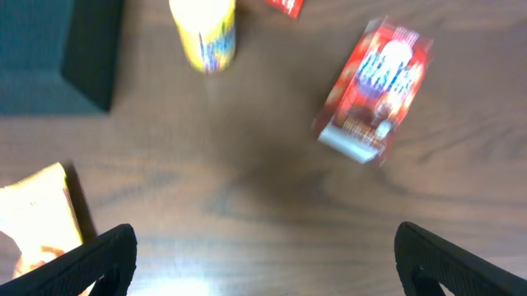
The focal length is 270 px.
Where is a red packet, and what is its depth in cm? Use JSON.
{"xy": [366, 106], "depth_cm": 25.6}
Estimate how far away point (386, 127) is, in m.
0.249
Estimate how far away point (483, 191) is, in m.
0.281
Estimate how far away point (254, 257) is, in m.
0.249
